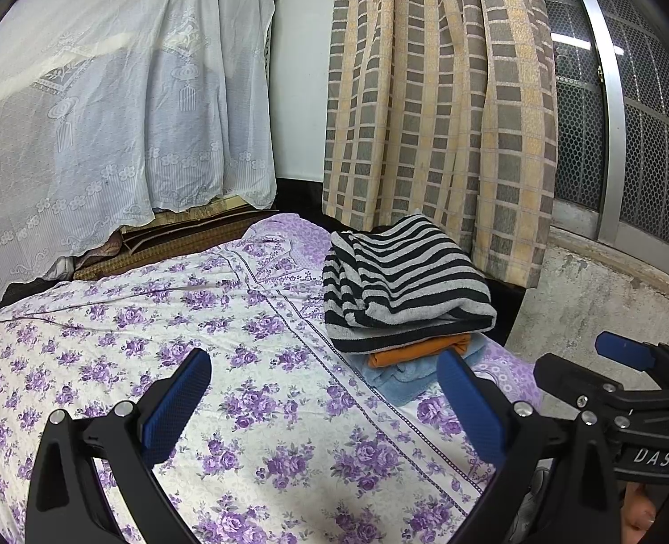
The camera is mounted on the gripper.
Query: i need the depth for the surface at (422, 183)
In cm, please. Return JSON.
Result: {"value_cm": 64.8}
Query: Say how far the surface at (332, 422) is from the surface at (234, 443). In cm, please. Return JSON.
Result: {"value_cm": 11.5}
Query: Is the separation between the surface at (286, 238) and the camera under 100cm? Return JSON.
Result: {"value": true}
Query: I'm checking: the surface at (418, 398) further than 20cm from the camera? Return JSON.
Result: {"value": true}
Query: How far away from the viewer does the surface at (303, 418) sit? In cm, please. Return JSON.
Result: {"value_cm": 28.8}
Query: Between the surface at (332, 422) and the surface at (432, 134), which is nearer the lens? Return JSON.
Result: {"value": "surface at (332, 422)"}
